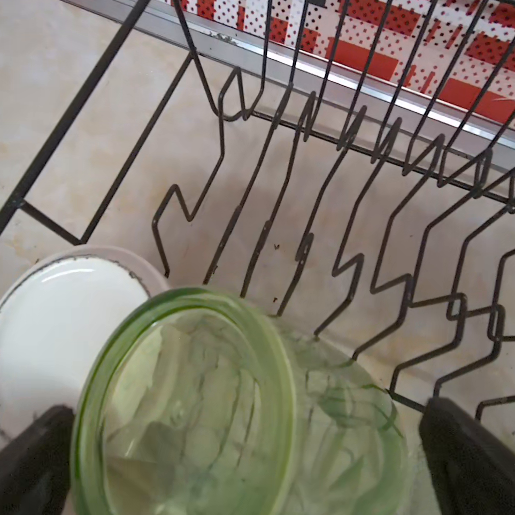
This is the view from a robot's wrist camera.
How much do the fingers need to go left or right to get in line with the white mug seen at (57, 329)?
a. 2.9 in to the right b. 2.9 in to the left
b. 2.9 in to the left
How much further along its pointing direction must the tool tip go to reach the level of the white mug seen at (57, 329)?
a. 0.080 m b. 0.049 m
b. 0.049 m
